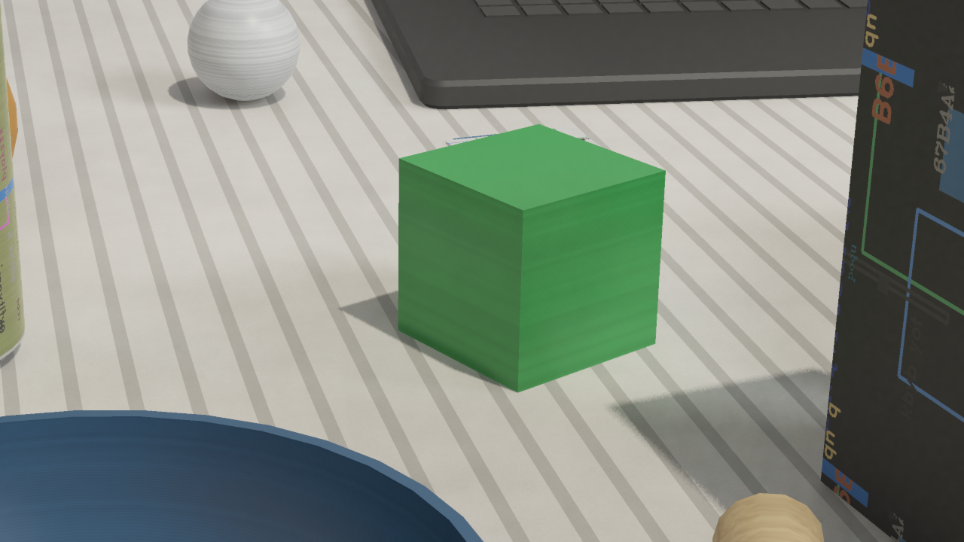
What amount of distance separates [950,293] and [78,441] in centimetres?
19.2

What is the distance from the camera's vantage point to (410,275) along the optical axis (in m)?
0.55

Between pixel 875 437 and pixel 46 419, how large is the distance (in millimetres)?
194

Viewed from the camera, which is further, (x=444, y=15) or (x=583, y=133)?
(x=444, y=15)

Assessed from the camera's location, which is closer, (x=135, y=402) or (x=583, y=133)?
(x=135, y=402)

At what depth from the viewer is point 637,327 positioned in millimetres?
552

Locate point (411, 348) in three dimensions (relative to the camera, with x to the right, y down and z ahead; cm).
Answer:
(-2.0, 2.2, 55.3)

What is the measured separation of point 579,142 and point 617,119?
7.98 inches

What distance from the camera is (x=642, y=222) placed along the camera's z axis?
21.25 inches

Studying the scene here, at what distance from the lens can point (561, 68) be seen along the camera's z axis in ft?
2.57

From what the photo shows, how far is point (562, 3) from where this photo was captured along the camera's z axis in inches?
34.67

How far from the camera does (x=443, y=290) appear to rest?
543 millimetres

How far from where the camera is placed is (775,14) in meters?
0.87

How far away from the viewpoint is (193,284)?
0.59 metres

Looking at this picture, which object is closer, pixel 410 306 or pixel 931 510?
pixel 931 510

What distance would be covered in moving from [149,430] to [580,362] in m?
0.17

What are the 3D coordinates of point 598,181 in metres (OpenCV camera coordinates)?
(0.032, -0.025, 0.530)
